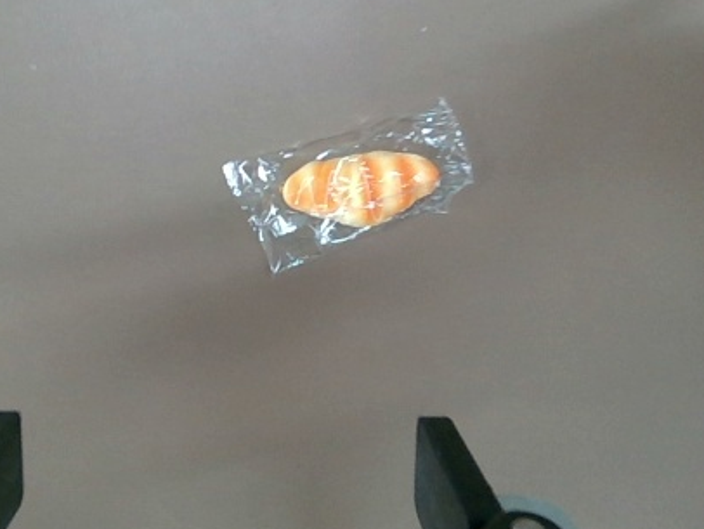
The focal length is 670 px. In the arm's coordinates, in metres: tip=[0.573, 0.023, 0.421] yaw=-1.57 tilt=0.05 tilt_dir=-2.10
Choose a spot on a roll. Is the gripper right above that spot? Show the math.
Roll: pixel (354, 189)
Where the gripper would land: (223, 142)
Gap right in the image ≈ 0.111 m
Gap up in the image ≈ -0.041 m
Image right, in the arm's axes = (cos(yaw), sin(yaw)) = (cos(-1.57), sin(-1.57)) = (0.001, -1.000)
Image up, in the arm's axes = (-sin(yaw), cos(yaw)) = (1.000, 0.001)
Move = gap right × image right + gap up × image up = 0.111 × (0.001, -1.000) + (-0.041) × (1.000, 0.001) = (-0.041, -0.111) m
Target = tip + move = (0.573, 0.023) + (-0.041, -0.111) = (0.532, -0.088) m
Distance to move = √((-0.041)² + (-0.111)²) = 0.118 m
Lined up (within 0.02 m)? 0.118 ≥ 0.02, so no
